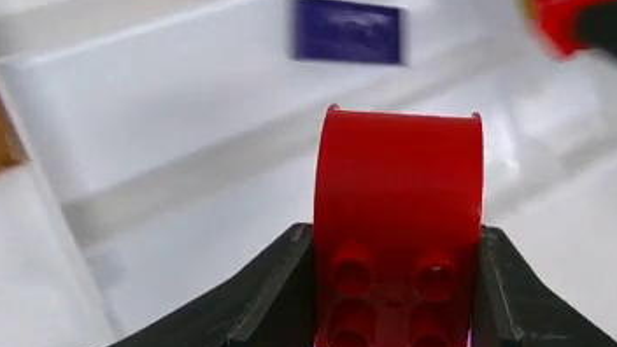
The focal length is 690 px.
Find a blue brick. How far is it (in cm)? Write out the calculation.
Pixel: (347, 32)
Opposite edges: (346, 60), (349, 2)
Apparent size = √((349 − 346)² + (60 − 2)²) = 58 px
Actual size ≈ 3.0 cm
Distance = focal length × actual size / apparent size = 690 × 3.0 / 58 = 35.7 cm
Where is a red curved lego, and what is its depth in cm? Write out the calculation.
Pixel: (398, 186)
Opposite edges: (314, 240), (475, 249)
Apparent size = √((475 − 314)² + (249 − 240)²) = 161 px
Actual size ≈ 3.1 cm
Distance = focal length × actual size / apparent size = 690 × 3.1 / 161 = 13.3 cm
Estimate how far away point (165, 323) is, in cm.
9.1
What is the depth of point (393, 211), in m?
0.13
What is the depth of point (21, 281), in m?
0.29
